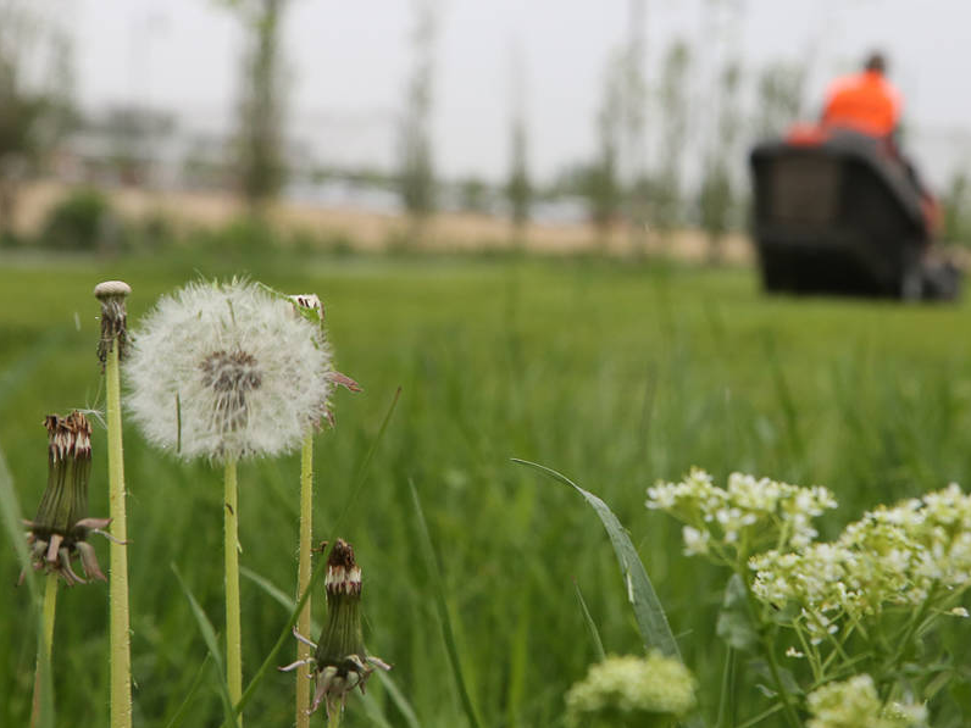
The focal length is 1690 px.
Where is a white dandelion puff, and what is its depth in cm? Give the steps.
Location: (227, 372)
Edges: (127, 372), (329, 370)
Apparent size = √((329 - 127)² + (372 - 370)²) = 202 px
True size ≈ 4.7 cm
Depth = focal length × true size / apparent size = 1690 × 4.7 / 202 = 39.3 cm
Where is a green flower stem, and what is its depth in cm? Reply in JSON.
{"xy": [775, 673], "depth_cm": 39.6}
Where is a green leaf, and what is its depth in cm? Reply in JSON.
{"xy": [641, 600], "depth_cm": 39.4}
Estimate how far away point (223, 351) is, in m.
0.396
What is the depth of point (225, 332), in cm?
39.6
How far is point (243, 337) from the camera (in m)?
0.394
